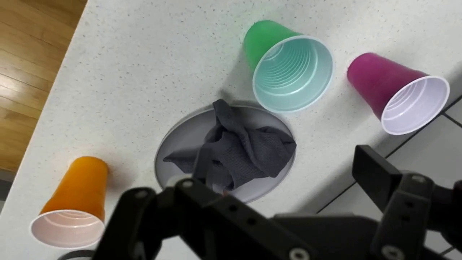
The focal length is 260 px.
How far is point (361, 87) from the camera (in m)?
0.397
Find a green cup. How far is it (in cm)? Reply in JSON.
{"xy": [289, 57], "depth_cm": 35.9}
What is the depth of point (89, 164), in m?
0.425
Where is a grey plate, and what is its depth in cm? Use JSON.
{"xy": [185, 138], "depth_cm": 44.9}
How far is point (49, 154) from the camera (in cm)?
42.0
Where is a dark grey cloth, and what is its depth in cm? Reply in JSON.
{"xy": [252, 152], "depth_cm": 40.4}
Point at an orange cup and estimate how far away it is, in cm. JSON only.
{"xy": [68, 225], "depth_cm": 40.2}
